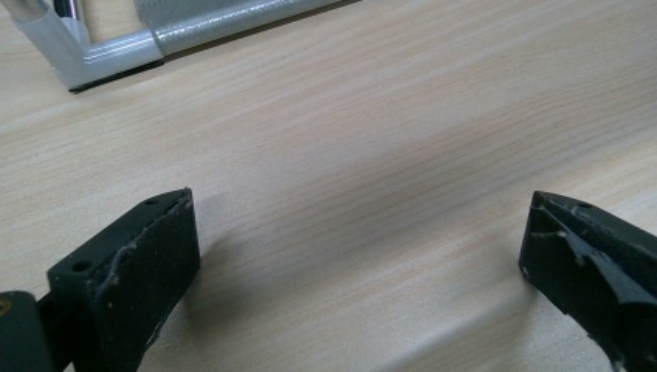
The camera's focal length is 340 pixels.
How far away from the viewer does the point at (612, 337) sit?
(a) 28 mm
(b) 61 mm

b

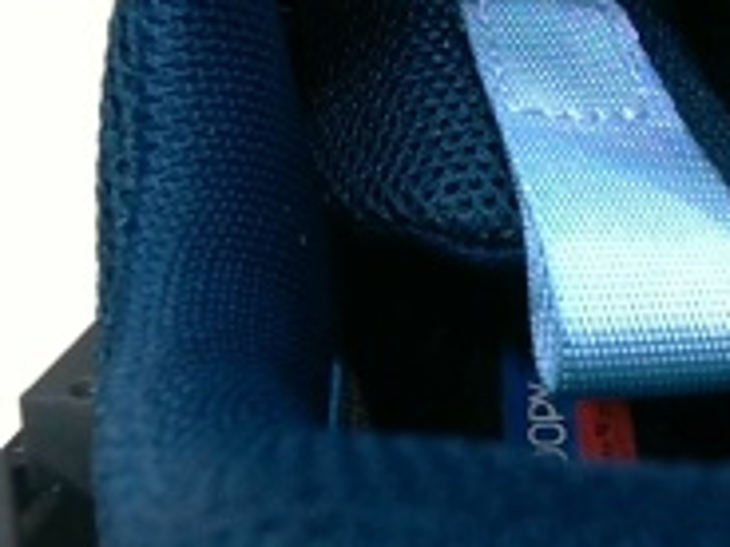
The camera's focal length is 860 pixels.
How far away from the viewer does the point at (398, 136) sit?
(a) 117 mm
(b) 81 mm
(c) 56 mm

b

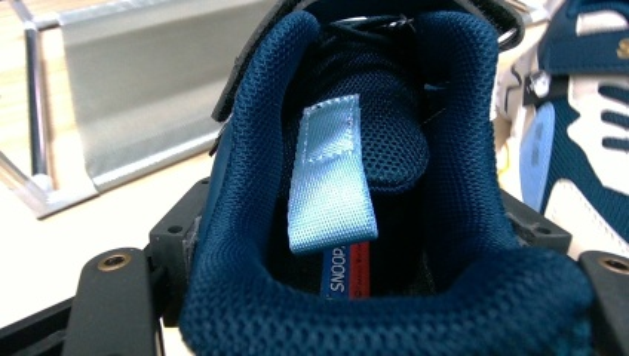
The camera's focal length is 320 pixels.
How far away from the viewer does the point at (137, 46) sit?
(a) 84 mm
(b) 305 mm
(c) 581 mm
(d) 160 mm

b

